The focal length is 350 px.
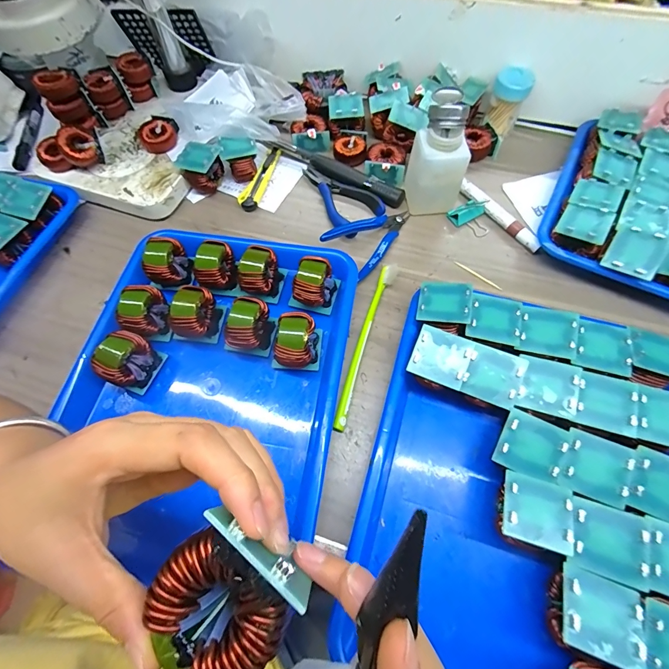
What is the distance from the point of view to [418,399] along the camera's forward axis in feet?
1.071

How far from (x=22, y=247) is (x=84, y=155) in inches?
5.33

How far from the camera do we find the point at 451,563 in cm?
27.4

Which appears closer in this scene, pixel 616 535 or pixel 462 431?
pixel 616 535

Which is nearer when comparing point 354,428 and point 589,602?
point 589,602

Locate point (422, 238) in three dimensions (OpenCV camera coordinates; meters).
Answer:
(0.109, -0.120, 0.430)

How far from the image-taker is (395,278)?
0.389 meters

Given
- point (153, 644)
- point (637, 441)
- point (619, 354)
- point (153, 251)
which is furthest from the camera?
point (153, 251)

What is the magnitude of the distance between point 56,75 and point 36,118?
14.8 cm

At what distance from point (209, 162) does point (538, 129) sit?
45.1 cm

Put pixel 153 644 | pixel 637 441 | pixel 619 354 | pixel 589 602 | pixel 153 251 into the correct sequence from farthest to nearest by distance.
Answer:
pixel 153 251, pixel 619 354, pixel 637 441, pixel 589 602, pixel 153 644

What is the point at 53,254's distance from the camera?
418 mm

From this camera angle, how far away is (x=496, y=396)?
0.951 feet

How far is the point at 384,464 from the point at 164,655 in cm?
20.7

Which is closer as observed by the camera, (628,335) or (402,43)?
(628,335)

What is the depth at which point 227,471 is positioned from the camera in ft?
0.389

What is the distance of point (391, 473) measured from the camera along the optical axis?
298mm

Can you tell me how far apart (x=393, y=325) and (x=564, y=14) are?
41.1 centimetres

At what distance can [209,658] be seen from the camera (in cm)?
11.0

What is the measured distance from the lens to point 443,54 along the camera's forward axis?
1.513 feet

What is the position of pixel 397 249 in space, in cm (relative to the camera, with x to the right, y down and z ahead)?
(7.6, -10.2, 41.8)

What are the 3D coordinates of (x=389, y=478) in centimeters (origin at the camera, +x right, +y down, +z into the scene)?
(4.6, 12.2, 29.4)

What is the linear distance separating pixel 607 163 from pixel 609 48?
0.143 m
